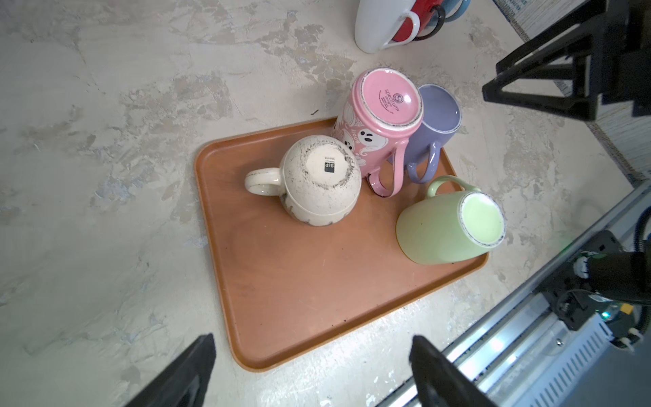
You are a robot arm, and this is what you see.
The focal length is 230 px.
<question>Depth-wise, which is further back, the white mug @ (380, 14) or the pale green mug @ (451, 226)?</question>
<answer>white mug</answer>
<question>Using depth, how far is the pale green mug @ (451, 226) from the cream mug @ (315, 181)? Answer in cm. Round it. Digits only.</question>
<answer>15</answer>
<question>How far does the orange tray lie from the point of view of this shot? Answer in cm. Round it. Digits only.</question>
<answer>29</answer>
